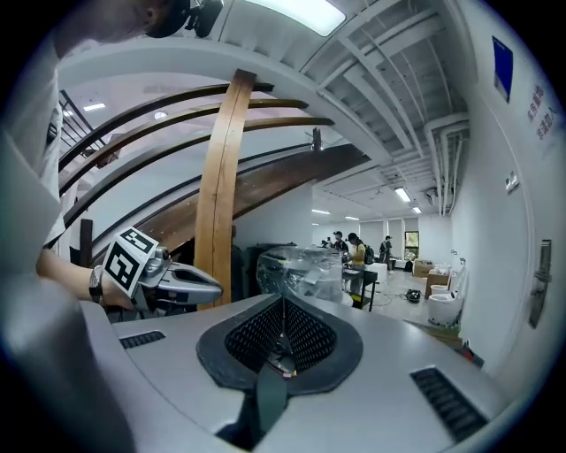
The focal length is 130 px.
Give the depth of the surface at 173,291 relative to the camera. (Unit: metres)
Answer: Its depth is about 0.15 metres.
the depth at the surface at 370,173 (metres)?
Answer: 2.17 metres, roughly.
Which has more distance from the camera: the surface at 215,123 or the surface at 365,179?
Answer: The surface at 365,179 is farther.
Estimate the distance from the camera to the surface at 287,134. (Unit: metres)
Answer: Its depth is about 2.53 metres.
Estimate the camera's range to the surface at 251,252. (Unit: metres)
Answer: Close to 1.88 metres.
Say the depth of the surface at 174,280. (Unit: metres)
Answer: 0.17 metres from the camera.
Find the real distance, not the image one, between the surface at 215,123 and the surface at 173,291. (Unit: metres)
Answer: It's about 0.75 metres.
